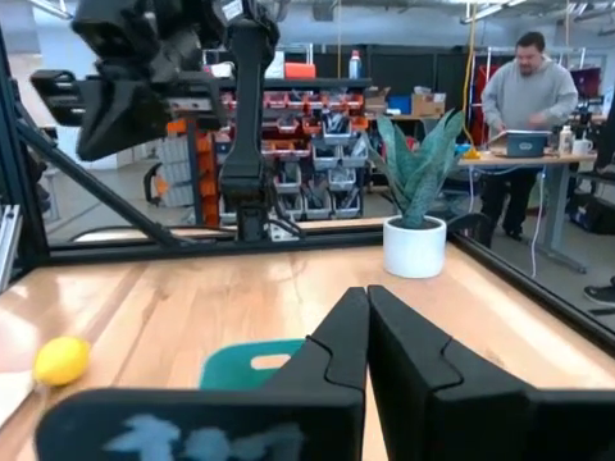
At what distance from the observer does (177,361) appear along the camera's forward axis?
403mm

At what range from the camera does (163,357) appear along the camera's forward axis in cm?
41.0

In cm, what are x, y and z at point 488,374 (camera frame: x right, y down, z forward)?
(2.7, 2.1, 6.0)

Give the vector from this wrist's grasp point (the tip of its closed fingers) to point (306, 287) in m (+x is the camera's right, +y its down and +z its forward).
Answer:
(-0.015, 0.058, 0.450)

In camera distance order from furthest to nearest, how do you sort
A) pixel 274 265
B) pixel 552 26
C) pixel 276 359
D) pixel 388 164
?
pixel 552 26 → pixel 274 265 → pixel 388 164 → pixel 276 359

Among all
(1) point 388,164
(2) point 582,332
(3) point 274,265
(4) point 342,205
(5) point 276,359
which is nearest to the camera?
(5) point 276,359

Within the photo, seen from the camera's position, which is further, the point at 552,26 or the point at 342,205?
the point at 552,26

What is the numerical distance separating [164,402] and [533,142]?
8.117ft

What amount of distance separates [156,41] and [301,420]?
43.4 centimetres

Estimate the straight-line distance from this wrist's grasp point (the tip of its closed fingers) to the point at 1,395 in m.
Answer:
0.370

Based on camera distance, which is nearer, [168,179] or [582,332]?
[582,332]

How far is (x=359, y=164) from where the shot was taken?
2.017 metres

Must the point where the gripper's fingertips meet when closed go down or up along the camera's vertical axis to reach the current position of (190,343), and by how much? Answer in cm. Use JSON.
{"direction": "down", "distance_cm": 9.9}

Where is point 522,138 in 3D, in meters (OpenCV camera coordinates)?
(1.135, -0.484, 2.132)

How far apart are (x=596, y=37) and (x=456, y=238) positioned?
467.1cm

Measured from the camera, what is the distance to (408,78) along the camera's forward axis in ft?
11.957

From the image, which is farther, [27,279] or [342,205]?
[342,205]

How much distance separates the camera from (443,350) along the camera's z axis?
6.8 centimetres

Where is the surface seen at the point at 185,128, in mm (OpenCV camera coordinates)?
(-661, -553, 2266)

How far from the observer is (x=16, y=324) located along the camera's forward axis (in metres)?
0.478

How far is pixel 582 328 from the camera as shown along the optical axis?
16.81 inches

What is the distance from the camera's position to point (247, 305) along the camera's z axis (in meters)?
0.513

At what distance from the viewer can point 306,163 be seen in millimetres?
2050

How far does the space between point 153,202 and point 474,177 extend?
2462 mm

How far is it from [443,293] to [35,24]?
4692 mm

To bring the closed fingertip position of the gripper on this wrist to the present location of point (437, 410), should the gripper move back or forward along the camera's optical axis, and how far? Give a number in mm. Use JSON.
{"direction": "back", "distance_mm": 54}

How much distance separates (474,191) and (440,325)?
9.155 ft
